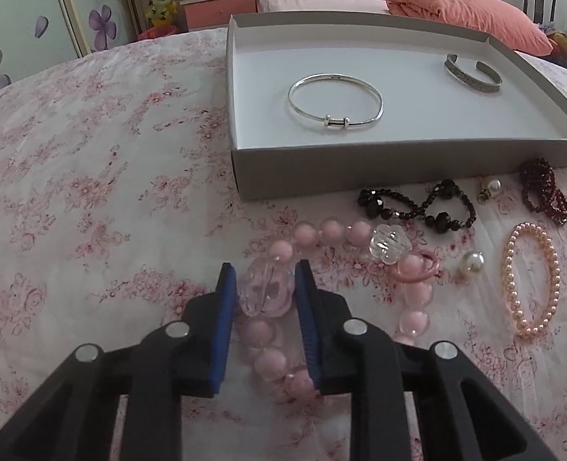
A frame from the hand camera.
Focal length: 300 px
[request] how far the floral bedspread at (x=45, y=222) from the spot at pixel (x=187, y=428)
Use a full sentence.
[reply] The real-world distance between the floral bedspread at (x=45, y=222) and the spot at pixel (x=187, y=428) is approximately 14.5 centimeters.
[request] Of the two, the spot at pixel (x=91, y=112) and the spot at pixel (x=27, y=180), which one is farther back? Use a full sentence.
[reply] Of the spot at pixel (x=91, y=112) and the spot at pixel (x=27, y=180), the more remote from the camera is the spot at pixel (x=91, y=112).
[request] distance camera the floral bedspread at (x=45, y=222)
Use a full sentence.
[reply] From where the picture was taken, the floral bedspread at (x=45, y=222) is about 14.5 centimeters away.
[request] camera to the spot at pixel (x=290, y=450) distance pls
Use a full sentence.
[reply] The spot at pixel (x=290, y=450) has a depth from the camera of 9.2 centimeters.
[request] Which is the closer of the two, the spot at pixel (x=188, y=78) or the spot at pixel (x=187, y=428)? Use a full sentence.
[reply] In this photo, of the spot at pixel (x=188, y=78) and the spot at pixel (x=187, y=428), the one closer to the camera is the spot at pixel (x=187, y=428).
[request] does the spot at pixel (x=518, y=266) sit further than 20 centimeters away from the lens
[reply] no
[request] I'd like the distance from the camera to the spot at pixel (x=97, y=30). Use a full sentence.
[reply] The spot at pixel (x=97, y=30) is at a depth of 109.8 centimeters.
